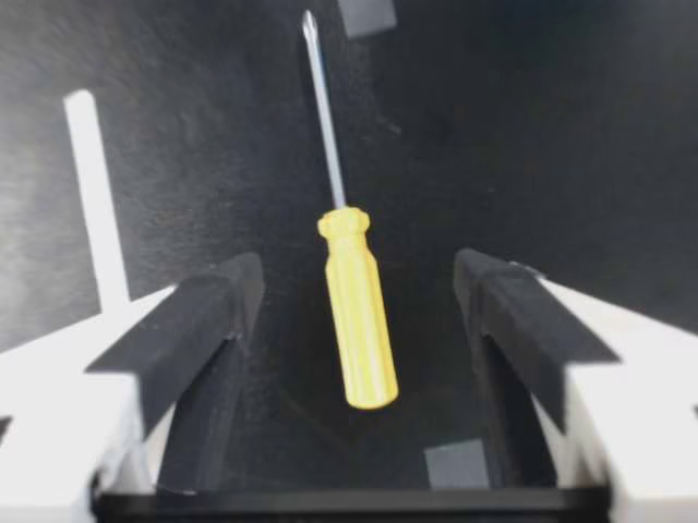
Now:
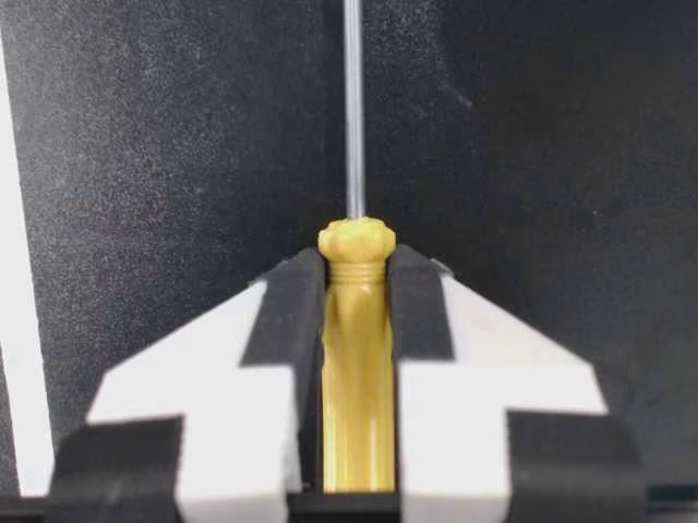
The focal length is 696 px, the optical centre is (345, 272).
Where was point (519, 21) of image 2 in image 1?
[425, 73]
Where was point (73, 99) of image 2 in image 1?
[144, 155]
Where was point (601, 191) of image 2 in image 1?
[495, 176]
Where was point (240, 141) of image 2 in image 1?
[252, 169]
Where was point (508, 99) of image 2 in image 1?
[424, 123]
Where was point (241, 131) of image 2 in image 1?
[252, 163]
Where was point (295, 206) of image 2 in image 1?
[291, 208]
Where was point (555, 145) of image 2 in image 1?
[460, 150]
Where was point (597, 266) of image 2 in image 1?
[500, 227]
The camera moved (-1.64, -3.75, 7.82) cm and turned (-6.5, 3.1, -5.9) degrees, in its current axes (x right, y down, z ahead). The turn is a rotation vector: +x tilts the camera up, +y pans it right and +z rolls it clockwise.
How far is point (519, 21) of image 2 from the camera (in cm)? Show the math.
Match in image 1: (425, 73)
Lens distortion: small
With the camera's turn undone = (425, 73) rotated by (6.5, -3.1, 5.9) degrees = (414, -6)
Shift in x = 414 - 519 = -105 px
Pixels from centre = 414 - 345 = 69 px
Depth = (focal length * move right - pixels from centre * move ahead) / shift = (696 * (-1.64) - 69 * 7.82) / (-105) = (-1141.44 - 539.58) / (-105) = -1681.02 / (-105) = 16.0 cm
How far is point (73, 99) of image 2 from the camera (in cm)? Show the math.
Match in image 1: (144, 155)
Lens distortion: small
With the camera's turn undone = (144, 155) rotated by (6.5, -3.1, 5.9) degrees = (114, 46)
Shift in y = 46 - 99 = -53 px
Pixels from centre = 46 - 272 = -226 px
Depth = (focal length * move down - pixels from centre * move ahead) / shift = (696 * (-3.75) - (-226) * 7.82) / (-53) = (-2610 - (-1767.32)) / (-53) = -842.68 / (-53) = 15.9 cm
